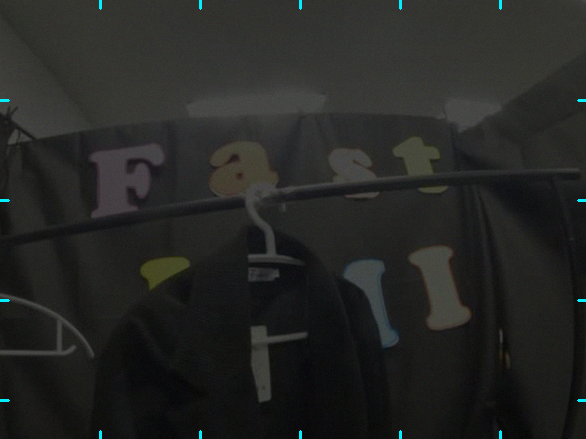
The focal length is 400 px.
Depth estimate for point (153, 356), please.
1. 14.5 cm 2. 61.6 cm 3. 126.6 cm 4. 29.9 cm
4. 29.9 cm
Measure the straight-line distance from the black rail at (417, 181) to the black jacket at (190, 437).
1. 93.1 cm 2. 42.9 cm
2. 42.9 cm
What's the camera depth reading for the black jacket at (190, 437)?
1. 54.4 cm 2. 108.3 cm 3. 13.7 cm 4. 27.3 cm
4. 27.3 cm
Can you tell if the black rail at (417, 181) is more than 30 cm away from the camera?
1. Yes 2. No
1. Yes
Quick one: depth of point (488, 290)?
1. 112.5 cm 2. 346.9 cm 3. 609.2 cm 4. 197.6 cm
1. 112.5 cm
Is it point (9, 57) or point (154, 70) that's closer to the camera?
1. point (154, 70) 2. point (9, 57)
2. point (9, 57)
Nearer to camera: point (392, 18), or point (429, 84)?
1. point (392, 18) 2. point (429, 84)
1. point (392, 18)
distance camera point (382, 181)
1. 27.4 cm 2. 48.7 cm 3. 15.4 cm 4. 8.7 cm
2. 48.7 cm
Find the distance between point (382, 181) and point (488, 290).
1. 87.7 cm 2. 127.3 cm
1. 87.7 cm
